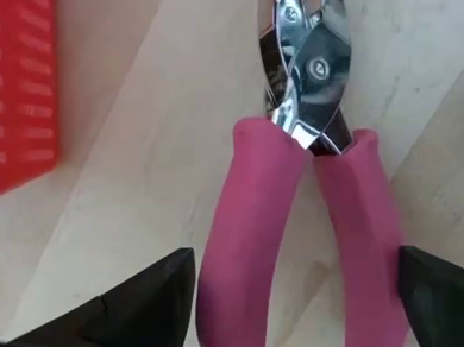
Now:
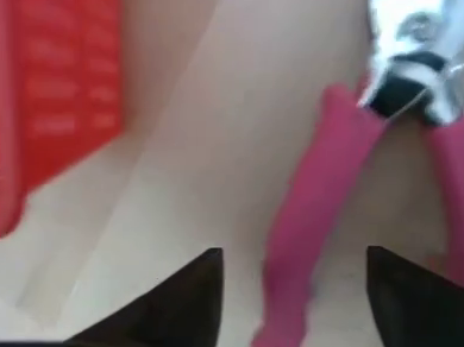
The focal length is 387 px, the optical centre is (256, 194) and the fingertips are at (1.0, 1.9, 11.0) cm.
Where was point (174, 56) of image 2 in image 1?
[103, 96]
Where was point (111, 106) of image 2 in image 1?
[45, 143]
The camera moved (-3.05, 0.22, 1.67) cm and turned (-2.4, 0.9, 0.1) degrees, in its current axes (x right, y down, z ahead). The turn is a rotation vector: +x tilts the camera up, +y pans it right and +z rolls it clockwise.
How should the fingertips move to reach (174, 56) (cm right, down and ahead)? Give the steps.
Match in image 1: (103, 96)
Lens distortion: small
Without the rotation = (103, 96) rotated by (2.4, -0.9, -0.1) degrees = (94, 78)
Parallax in x = 94 - 174 = -80 px
Pixels from centre = 94 - 256 = -162 px
Depth = (focal length × move right - pixels from centre × move ahead) / parallax = (387 × (-3.05) - (-162) × 1.67) / (-80) = (-1180.35 - (-270.54)) / (-80) = -909.81 / (-80) = 11.4 cm
Right of the camera = (x - centre x) × depth / focal length = (174 - 256) × 11.4 / 387 = -2.4 cm
Down from the camera = (y - centre y) × depth / focal length = (56 - 194) × 11.4 / 387 = -4.1 cm
From the fingertips = (right, down, depth) - fingertips = (-2.4, -4.1, 11.4) - (1.0, 1.9, 11.0) = (-3.4, -6.0, 0.4) cm
Between the fingers? no
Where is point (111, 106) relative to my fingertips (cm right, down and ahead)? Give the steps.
Match in image 1: (45, 143)
Lens distortion: small
Without the rotation = (45, 143) rotated by (2.4, -0.9, -0.1) degrees = (36, 126)
Parallax in x = 36 - 111 = -75 px
Pixels from centre = 36 - 256 = -220 px
Depth = (focal length × move right - pixels from centre × move ahead) / parallax = (387 × (-3.05) - (-220) × 1.67) / (-75) = (-1180.35 - (-367.4)) / (-75) = -812.95 / (-75) = 10.8 cm
Right of the camera = (x - centre x) × depth / focal length = (111 - 256) × 10.8 / 387 = -4.0 cm
Down from the camera = (y - centre y) × depth / focal length = (106 - 194) × 10.8 / 387 = -2.5 cm
From the fingertips = (right, down, depth) - fingertips = (-4.0, -2.5, 10.8) - (1.0, 1.9, 11.0) = (-5.0, -4.4, -0.2) cm
Between the fingers? no
